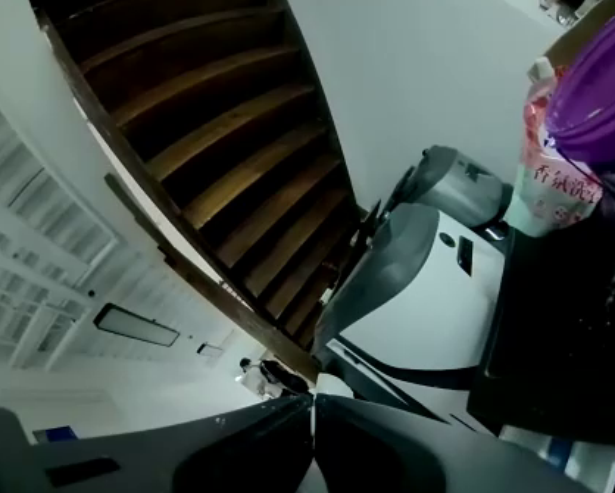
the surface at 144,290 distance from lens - 188.6 centimetres
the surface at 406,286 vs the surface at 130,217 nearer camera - The surface at 406,286
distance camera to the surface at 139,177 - 80.1 centimetres
